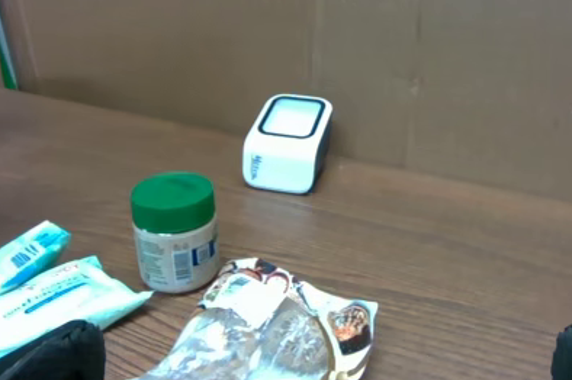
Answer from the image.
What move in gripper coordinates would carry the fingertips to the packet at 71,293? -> 7.6 inches to the left, 6.0 inches down, 8.0 inches forward.
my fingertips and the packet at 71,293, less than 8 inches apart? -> No.
